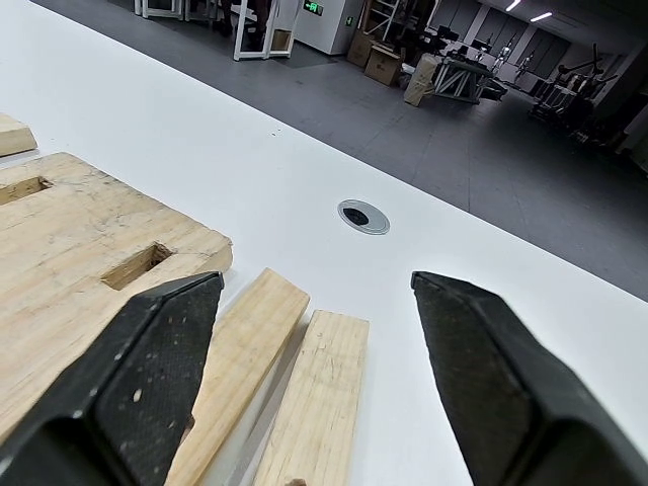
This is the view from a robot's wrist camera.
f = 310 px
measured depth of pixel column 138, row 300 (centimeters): 7.0
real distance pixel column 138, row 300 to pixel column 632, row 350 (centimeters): 42.1
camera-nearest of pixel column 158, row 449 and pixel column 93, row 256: pixel column 158, row 449
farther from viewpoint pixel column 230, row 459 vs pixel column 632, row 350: pixel column 632, row 350
